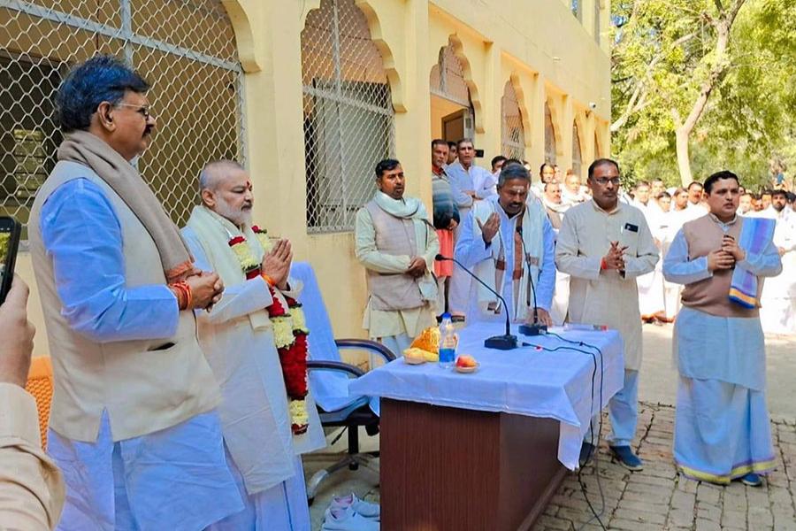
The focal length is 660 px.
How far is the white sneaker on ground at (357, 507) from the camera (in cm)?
345.9
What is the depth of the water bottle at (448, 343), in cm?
302.9
